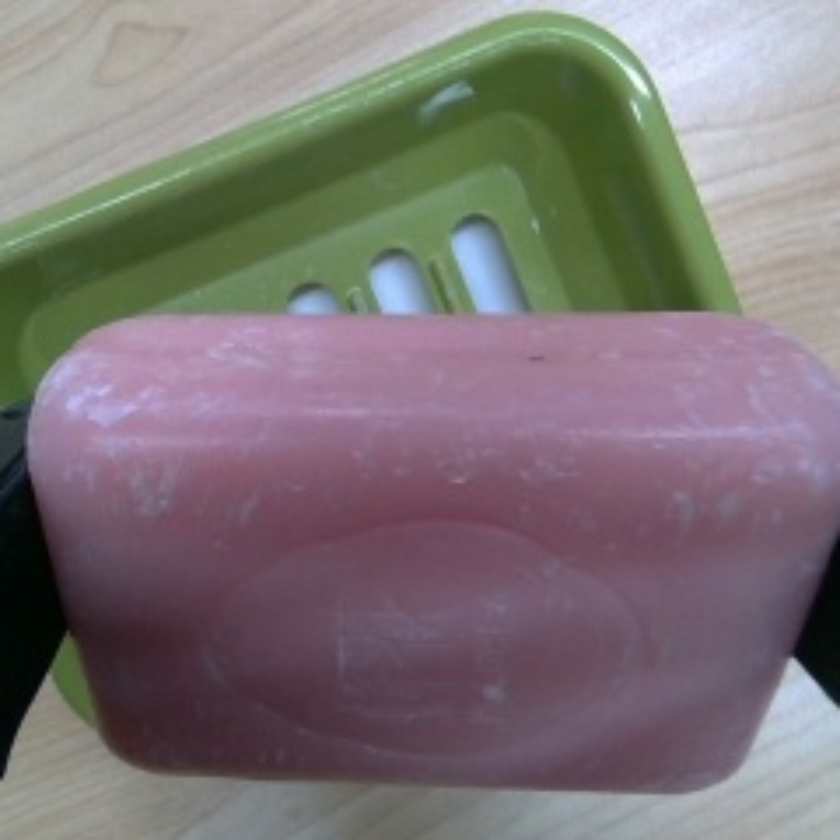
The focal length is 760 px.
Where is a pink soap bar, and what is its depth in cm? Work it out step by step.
Pixel: (439, 537)
Opposite edges: (54, 553), (827, 553)
Size in the image = 827 - 54 = 773 px
Physical size: about 7.6 cm
Depth = focal length * physical size / size in the image = 760 * 7.6 / 773 = 7.5 cm
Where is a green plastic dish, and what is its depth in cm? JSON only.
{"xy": [512, 131], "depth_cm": 14.3}
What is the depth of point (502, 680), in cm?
7.7
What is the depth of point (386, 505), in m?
0.069
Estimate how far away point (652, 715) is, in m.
0.079
